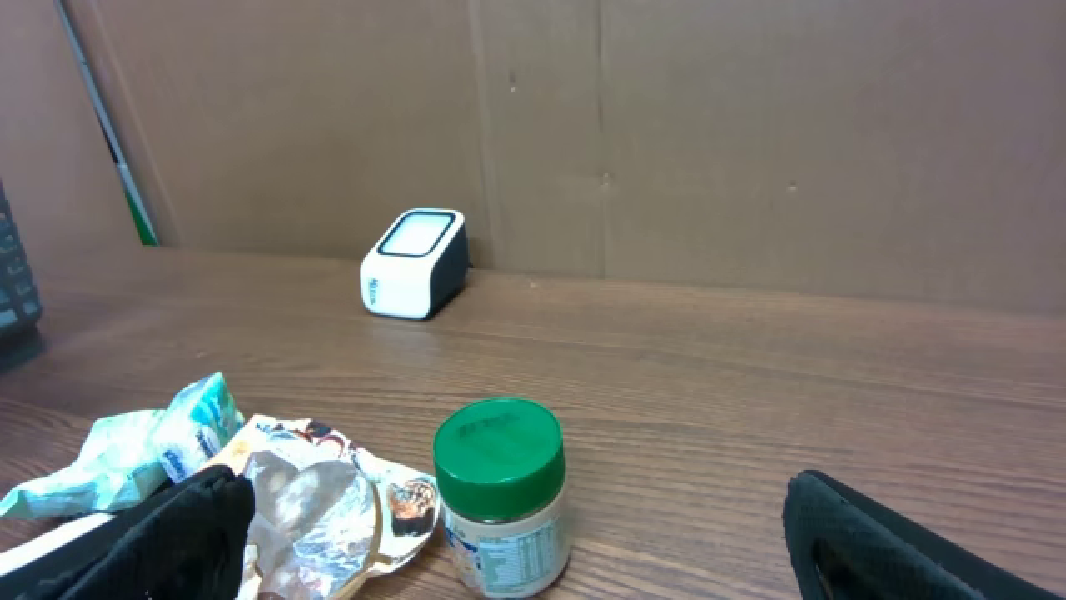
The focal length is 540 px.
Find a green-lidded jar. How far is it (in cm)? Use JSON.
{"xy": [497, 444], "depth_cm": 26.9}
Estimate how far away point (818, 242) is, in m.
0.551
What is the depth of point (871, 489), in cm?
32.9
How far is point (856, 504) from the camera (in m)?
0.077
